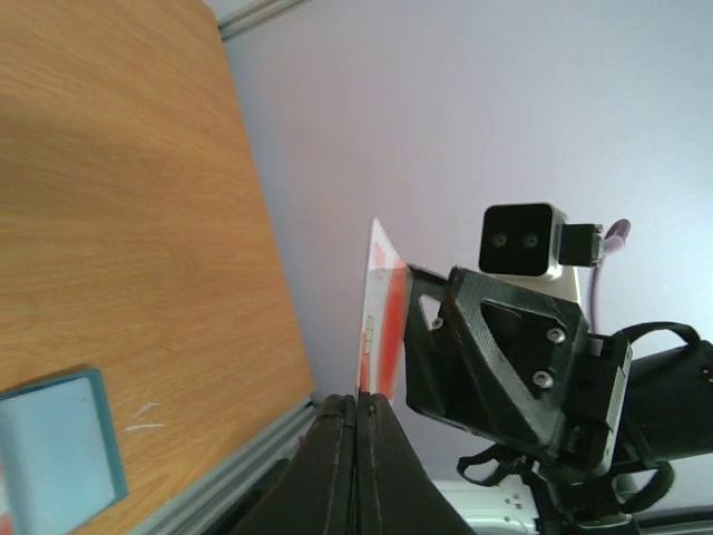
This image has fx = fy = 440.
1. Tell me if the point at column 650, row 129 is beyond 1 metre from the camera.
no
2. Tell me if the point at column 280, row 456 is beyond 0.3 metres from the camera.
yes
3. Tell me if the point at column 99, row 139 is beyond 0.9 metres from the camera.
no
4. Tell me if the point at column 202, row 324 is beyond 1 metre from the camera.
no
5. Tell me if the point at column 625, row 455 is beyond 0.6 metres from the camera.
no
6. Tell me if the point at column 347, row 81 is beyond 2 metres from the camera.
no
